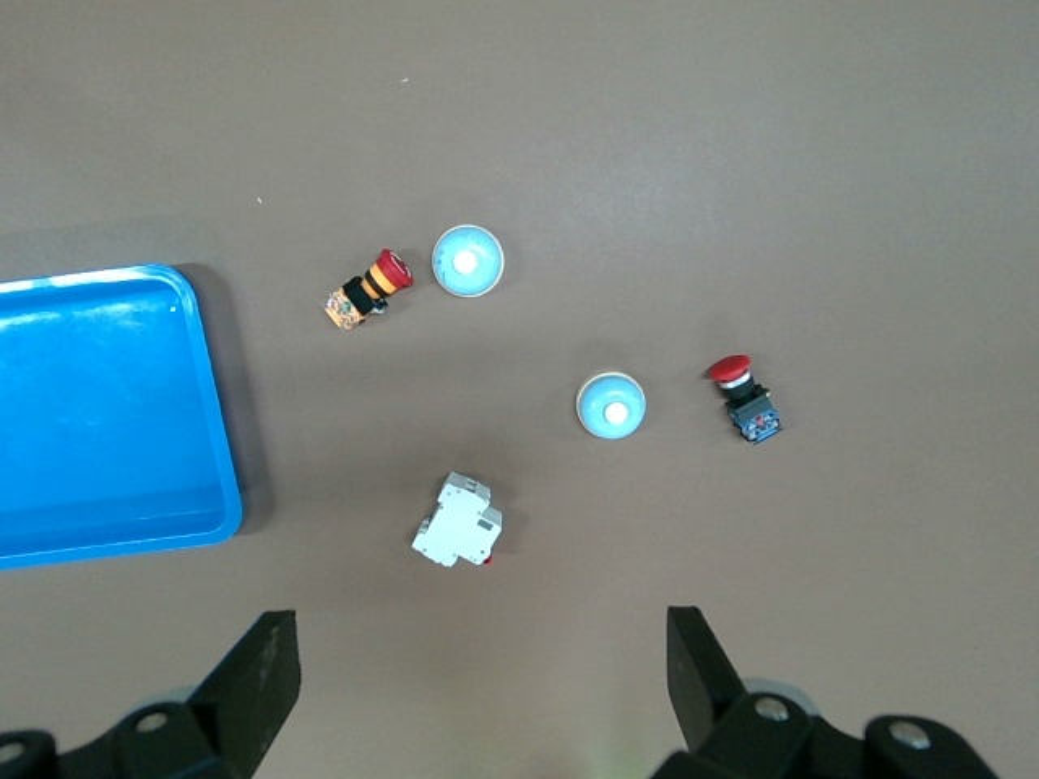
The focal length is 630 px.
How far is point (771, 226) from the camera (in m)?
0.56
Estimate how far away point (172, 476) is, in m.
0.61
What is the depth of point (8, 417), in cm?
59.9
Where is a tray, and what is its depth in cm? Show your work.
Location: (117, 466)
Endpoints: (90, 271), (123, 553)
Size in pixels = √((123 − 90)² + (553 − 271)²) = 284 px
Actual size ≈ 26.7 cm
Distance = focal length × actual size ÷ size in pixels = 630 × 26.7 ÷ 284 = 59.2 cm
